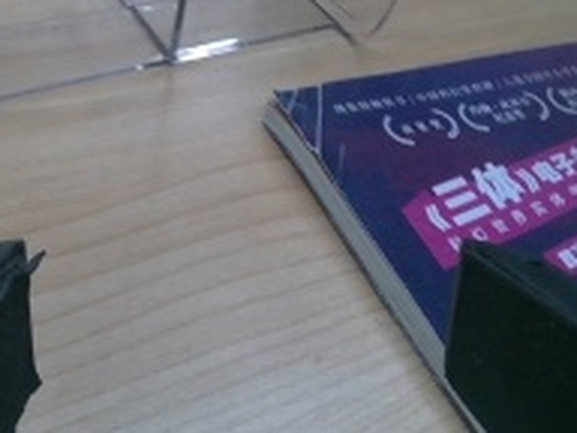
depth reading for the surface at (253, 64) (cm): 26
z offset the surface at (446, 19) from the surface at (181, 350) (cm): 14
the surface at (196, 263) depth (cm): 20
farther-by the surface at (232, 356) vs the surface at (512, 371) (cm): 9
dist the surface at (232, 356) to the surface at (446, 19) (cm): 21
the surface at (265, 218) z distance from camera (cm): 21
